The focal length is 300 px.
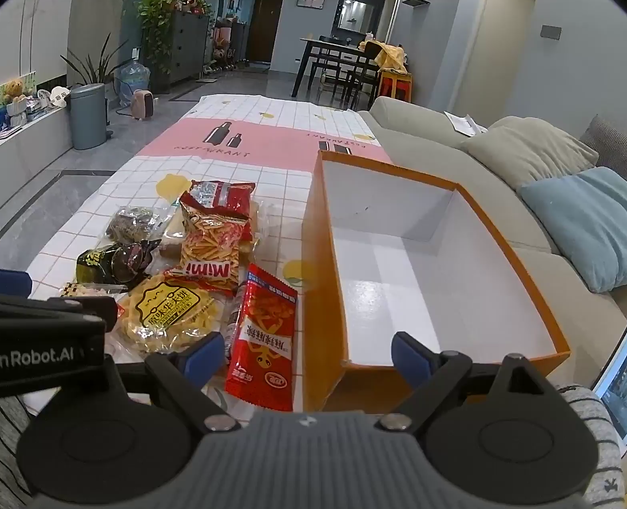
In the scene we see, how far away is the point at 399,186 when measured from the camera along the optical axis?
39.8 centimetres

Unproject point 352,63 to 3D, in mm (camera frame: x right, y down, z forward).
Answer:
(467, -2275, 3016)

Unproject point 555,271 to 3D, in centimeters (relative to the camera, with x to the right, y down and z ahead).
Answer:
(51.5, 3.0, 48.4)

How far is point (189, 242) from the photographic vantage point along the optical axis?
0.275m

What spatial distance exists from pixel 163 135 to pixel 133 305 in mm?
545

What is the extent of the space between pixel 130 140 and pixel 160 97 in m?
1.267

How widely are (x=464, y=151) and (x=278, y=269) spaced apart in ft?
3.460

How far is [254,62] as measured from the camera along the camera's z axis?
4554 millimetres

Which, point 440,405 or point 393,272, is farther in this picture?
point 393,272

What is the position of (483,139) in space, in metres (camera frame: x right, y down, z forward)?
(0.660, -0.455, 0.969)

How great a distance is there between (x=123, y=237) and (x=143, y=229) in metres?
0.029

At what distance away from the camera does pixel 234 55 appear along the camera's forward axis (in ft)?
14.294

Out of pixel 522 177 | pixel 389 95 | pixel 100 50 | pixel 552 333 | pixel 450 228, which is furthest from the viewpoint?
pixel 389 95

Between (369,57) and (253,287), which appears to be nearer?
(253,287)

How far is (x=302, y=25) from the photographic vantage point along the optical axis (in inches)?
153.53

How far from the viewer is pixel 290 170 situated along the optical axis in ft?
1.817

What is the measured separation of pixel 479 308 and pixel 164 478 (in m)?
0.358

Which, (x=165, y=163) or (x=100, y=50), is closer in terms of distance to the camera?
(x=165, y=163)

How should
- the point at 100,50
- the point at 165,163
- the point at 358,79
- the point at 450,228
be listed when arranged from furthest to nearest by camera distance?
the point at 358,79
the point at 100,50
the point at 165,163
the point at 450,228

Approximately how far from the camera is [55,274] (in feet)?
0.852

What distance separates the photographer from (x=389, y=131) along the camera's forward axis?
39.83 inches

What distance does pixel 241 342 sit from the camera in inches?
9.12

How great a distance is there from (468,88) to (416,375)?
117.52 inches
